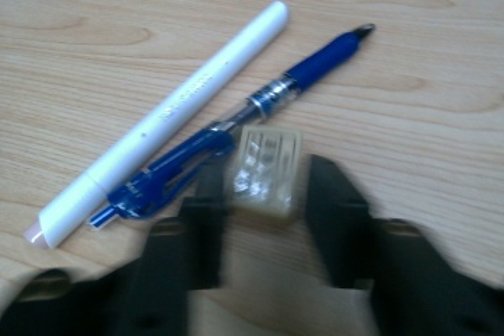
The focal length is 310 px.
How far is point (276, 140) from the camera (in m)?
0.111
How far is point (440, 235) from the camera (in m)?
0.105
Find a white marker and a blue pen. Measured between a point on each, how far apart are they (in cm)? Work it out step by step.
White marker: at (65, 213), depth: about 10.4 cm
Blue pen: at (143, 196), depth: about 10.8 cm
Offset across the image: about 2.7 cm
Depth offset = 10.8 - 10.4 = 0.4 cm
Straight-line distance = sqrt(offset across the image^2 + depth offset^2) = sqrt(2.7^2 + 0.4^2) = 2.7 cm
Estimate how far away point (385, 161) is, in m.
0.118
